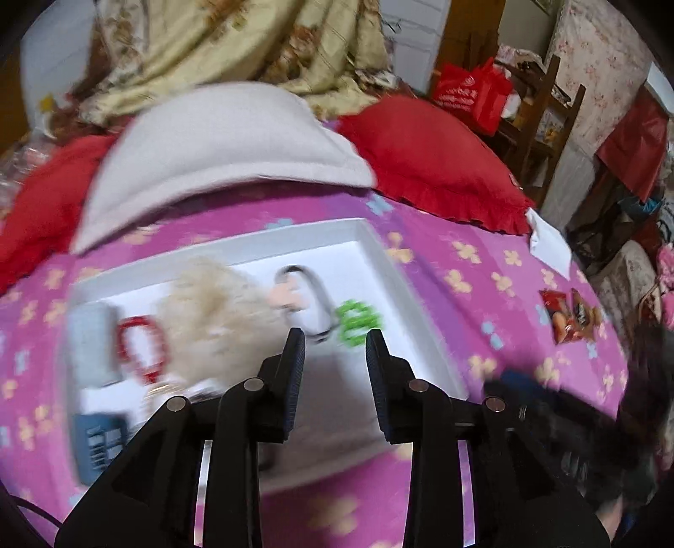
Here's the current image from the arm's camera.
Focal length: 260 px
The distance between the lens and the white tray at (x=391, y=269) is 24.4 cm.
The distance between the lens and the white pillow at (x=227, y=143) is 25.7 cm.
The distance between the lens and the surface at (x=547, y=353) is 23.4 cm.
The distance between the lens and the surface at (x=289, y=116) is 29.8 cm.
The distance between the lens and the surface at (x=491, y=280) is 29.1 cm.
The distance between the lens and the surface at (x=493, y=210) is 34.8 cm.
